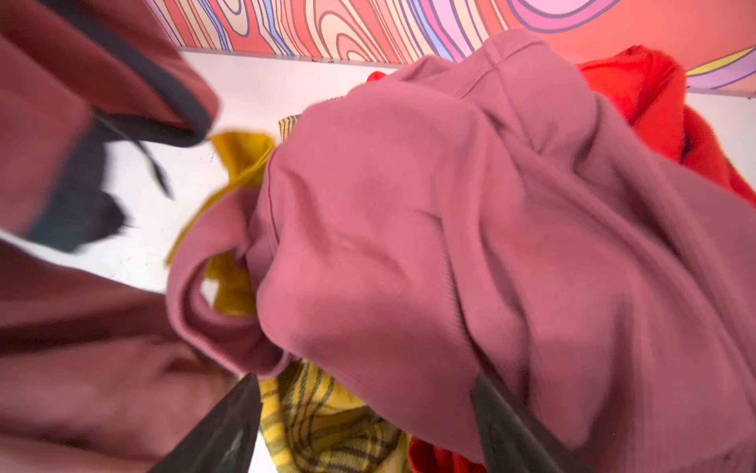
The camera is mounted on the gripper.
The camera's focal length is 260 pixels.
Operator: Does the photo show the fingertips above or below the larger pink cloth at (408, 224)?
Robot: below
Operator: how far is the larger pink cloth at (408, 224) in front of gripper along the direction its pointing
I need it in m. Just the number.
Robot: 0.052
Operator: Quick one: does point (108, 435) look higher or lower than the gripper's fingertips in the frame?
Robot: lower
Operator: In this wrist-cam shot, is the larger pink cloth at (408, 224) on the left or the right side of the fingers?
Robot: right
